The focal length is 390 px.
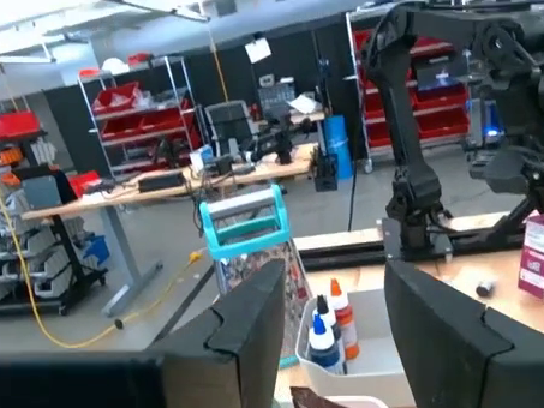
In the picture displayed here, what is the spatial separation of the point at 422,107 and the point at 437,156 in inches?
24.80

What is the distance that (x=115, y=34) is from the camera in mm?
4775

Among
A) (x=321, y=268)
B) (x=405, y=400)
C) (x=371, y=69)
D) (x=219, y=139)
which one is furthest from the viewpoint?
(x=219, y=139)

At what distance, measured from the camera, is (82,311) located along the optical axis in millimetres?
2880

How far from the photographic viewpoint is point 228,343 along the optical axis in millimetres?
62

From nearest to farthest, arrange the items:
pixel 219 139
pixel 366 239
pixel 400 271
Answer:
pixel 400 271 < pixel 366 239 < pixel 219 139

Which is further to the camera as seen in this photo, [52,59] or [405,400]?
[52,59]

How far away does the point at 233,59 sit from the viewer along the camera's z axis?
4.634 meters

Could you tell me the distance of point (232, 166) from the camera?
2.363 meters

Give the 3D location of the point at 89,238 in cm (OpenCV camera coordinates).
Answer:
(-154.6, 29.4, 341.9)

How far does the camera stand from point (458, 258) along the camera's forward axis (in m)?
0.706

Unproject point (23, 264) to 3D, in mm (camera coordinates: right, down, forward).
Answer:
(-1653, 407, 2701)

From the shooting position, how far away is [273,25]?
4509mm

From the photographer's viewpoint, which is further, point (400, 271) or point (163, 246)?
point (163, 246)

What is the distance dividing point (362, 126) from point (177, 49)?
7.749 feet

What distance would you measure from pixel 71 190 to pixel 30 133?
513mm

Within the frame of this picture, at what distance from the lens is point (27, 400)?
37 millimetres

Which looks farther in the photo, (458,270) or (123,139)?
(123,139)

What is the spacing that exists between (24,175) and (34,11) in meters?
2.860

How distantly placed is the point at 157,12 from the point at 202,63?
720mm

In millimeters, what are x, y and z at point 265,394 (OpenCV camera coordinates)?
(-1, 39, 79)

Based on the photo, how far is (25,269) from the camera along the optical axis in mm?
2727

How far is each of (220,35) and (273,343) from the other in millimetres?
4992
